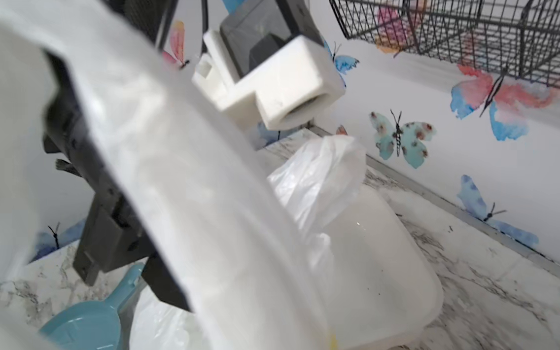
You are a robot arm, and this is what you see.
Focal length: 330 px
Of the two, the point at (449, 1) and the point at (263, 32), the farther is the point at (449, 1).
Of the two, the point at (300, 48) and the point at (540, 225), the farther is the point at (540, 225).
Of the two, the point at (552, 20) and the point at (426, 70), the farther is the point at (426, 70).
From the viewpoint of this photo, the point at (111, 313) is 45.5cm away.
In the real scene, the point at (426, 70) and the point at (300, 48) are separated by 51.6cm, point to point.
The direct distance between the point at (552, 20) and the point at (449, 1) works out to 12.4cm.
